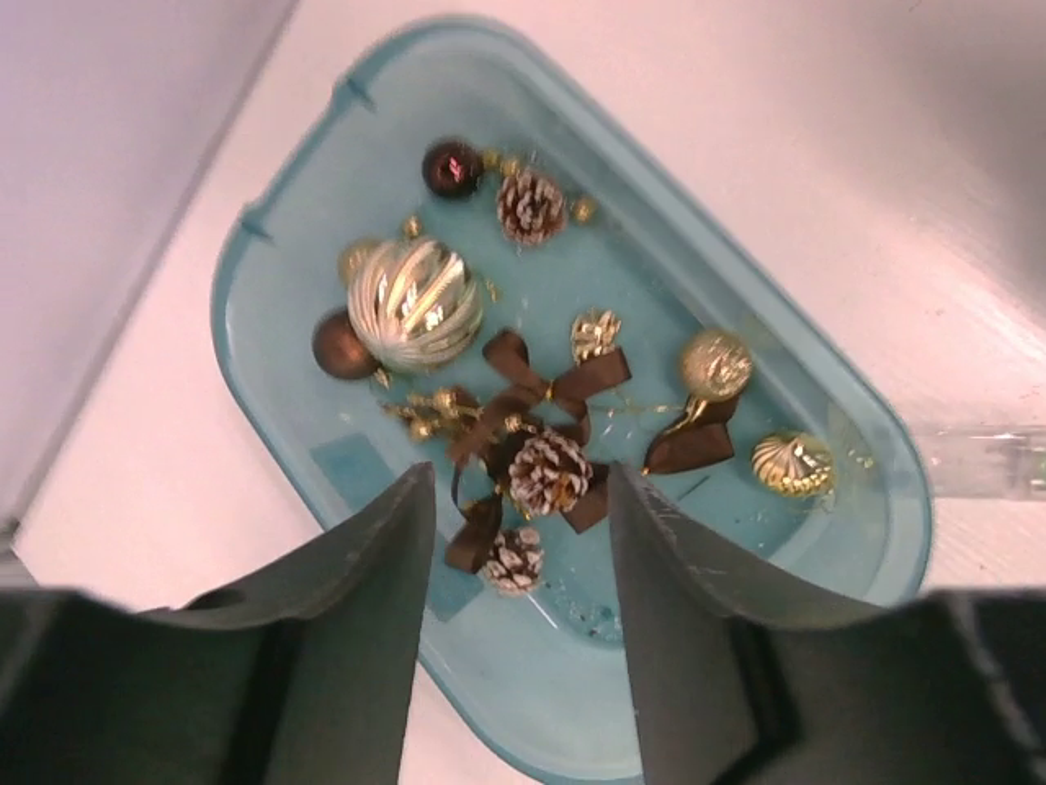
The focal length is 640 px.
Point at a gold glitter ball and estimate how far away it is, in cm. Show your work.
Position in the image: (713, 360)
Opposite edges: (689, 392), (741, 340)
Size in pixels = √((741 − 689)² + (392 − 340)²) = 74 px
Real size ≈ 3.7 cm
Depth = focal length × real size / size in pixels = 640 × 3.7 / 74 = 32.0 cm
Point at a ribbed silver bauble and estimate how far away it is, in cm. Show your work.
Position in the image: (415, 298)
Opposite edges: (369, 252), (459, 354)
Size in pixels = √((459 − 369)² + (354 − 252)²) = 136 px
Real size ≈ 7.4 cm
Depth = focal length × real size / size in pixels = 640 × 7.4 / 136 = 34.8 cm
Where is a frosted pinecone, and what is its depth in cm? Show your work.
Position in the image: (531, 205)
Opposite edges: (517, 174), (543, 239)
Size in pixels = √((543 − 517)² + (239 − 174)²) = 70 px
Real size ≈ 3.9 cm
Depth = focal length × real size / size in pixels = 640 × 3.9 / 70 = 35.7 cm
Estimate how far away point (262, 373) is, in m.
0.380
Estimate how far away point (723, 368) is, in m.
0.320
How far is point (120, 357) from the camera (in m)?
0.529
